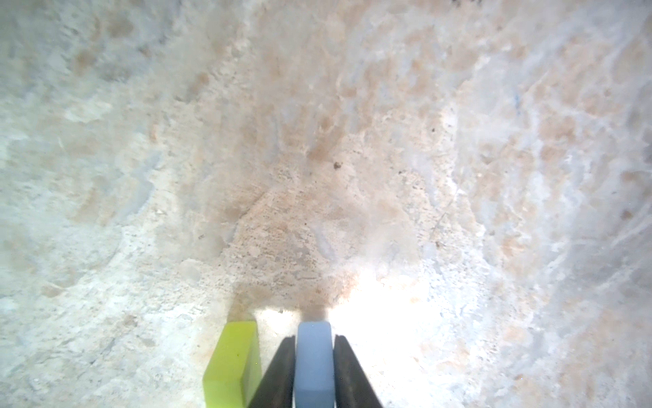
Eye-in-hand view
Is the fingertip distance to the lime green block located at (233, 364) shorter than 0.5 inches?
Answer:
no
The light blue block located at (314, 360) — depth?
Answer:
3 inches
